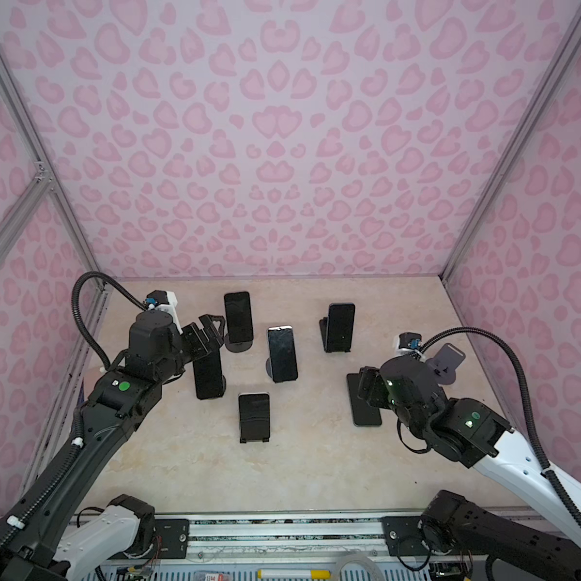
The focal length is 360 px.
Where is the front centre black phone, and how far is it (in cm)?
(252, 425), 83.9 cm
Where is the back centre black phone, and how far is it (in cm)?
(237, 303), 97.0 cm
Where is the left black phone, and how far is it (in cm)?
(207, 373), 90.9 cm
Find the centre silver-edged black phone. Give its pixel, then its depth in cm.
(283, 359), 95.8 cm
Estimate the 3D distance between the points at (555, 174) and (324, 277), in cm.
64.2
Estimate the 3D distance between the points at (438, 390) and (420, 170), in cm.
68.3
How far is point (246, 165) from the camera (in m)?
0.968
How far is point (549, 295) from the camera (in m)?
0.859
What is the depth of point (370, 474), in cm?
83.4
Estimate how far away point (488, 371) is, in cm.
106.2
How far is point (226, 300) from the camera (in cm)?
97.1
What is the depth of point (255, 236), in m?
1.135
